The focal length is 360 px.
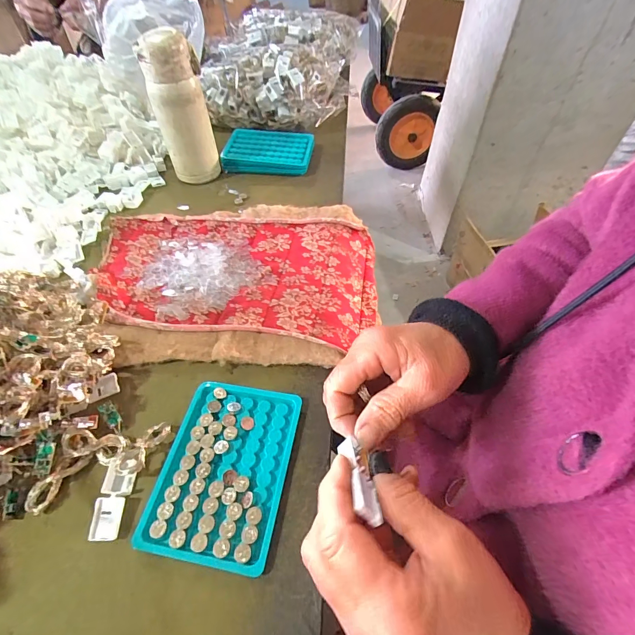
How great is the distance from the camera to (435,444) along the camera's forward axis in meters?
0.359

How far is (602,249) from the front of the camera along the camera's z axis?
24.9 centimetres

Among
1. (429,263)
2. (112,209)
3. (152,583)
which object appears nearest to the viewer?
(152,583)

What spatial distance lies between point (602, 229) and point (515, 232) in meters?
1.127

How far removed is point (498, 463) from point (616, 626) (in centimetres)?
10.5

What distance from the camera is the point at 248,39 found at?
68.1cm

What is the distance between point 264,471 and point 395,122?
168.4 centimetres

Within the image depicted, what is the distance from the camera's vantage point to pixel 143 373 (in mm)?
343

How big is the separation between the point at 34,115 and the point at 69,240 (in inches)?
9.40

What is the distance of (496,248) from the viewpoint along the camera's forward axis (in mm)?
1135

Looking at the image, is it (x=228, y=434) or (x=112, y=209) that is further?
(x=112, y=209)

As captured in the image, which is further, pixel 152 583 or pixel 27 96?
pixel 27 96

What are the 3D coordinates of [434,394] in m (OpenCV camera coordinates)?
(0.078, 0.052, 0.241)

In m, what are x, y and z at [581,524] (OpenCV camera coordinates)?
(0.144, 0.113, 0.195)

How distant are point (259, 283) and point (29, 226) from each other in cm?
30.0

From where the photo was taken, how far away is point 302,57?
1.881ft

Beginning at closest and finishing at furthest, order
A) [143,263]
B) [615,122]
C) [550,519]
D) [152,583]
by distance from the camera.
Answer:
[550,519] < [152,583] < [143,263] < [615,122]

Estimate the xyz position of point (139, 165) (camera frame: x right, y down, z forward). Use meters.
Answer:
(-0.271, -0.232, 0.547)

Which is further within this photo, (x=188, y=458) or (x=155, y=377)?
(x=155, y=377)

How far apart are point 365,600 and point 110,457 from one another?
22.4cm

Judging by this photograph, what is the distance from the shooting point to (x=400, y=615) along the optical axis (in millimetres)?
158

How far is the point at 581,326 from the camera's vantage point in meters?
0.238

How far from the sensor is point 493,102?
958 millimetres
